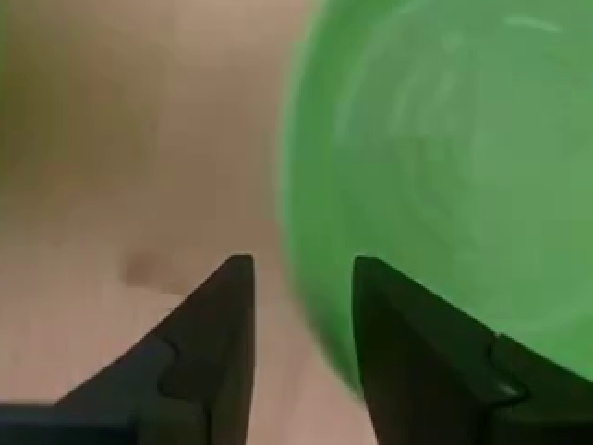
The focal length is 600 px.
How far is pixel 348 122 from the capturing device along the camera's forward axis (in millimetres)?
138

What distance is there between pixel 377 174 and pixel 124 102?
0.061 meters

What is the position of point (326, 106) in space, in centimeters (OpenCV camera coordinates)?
(0.6, -2.6, 13.4)

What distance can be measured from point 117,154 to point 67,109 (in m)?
0.015

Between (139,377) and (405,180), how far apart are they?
0.309 feet

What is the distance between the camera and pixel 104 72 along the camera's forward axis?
0.428 feet

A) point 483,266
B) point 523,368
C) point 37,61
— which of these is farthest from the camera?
point 483,266

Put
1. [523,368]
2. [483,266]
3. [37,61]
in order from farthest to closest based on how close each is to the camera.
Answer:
[483,266] → [37,61] → [523,368]

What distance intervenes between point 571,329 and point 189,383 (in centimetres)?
12.3

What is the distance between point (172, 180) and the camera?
0.138 m

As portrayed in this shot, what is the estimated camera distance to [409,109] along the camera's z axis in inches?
5.49

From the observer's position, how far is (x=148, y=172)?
137mm

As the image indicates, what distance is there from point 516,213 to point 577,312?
31 mm

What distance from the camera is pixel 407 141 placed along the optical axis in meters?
0.141

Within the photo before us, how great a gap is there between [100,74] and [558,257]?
11.8 cm

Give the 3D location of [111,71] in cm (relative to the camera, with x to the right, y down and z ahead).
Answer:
(-4.2, -3.4, 13.1)

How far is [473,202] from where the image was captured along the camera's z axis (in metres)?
0.146

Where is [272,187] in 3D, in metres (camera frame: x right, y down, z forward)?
(-0.006, -0.008, 0.142)

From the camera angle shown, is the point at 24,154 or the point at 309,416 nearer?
the point at 24,154

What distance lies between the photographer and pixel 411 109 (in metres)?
0.140

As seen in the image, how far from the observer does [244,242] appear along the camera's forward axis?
0.143m

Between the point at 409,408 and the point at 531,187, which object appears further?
the point at 531,187

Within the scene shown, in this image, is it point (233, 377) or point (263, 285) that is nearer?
point (233, 377)
